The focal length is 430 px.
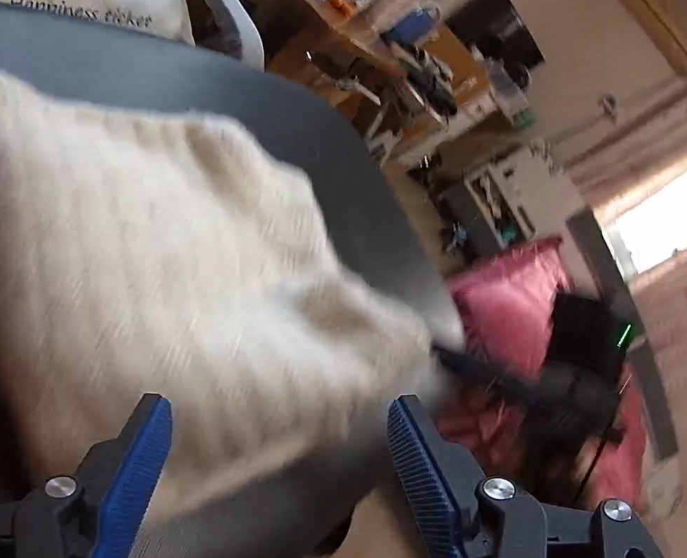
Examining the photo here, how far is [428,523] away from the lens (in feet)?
0.283

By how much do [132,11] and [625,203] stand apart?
2897mm

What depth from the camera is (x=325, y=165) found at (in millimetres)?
571

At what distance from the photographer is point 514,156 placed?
2693 millimetres

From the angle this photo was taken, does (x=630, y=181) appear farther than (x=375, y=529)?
Yes

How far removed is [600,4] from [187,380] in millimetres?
3064

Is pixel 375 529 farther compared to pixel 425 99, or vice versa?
pixel 425 99

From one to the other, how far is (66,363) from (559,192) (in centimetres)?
294.9

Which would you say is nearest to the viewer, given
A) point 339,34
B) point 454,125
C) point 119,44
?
point 119,44

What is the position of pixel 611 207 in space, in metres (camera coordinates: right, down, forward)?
(1.817, -0.468, 2.472)

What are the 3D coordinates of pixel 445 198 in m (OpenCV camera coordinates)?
(0.661, -0.510, 2.689)

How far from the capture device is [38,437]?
0.446 ft

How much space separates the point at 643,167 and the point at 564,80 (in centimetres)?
77.1

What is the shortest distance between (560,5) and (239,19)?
232.8cm

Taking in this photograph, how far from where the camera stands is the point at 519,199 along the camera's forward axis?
2689 mm

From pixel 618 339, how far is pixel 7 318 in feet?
1.215

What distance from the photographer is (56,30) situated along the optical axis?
0.983 feet

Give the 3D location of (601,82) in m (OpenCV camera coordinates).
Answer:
(1.790, -1.298, 2.326)

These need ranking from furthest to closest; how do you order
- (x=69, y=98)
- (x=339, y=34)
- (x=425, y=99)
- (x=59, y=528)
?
(x=425, y=99) → (x=339, y=34) → (x=69, y=98) → (x=59, y=528)

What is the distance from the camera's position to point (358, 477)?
34.8 centimetres

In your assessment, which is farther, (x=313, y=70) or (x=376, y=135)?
(x=376, y=135)

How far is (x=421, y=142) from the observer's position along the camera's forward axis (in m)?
2.105

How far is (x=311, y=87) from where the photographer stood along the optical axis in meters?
1.209
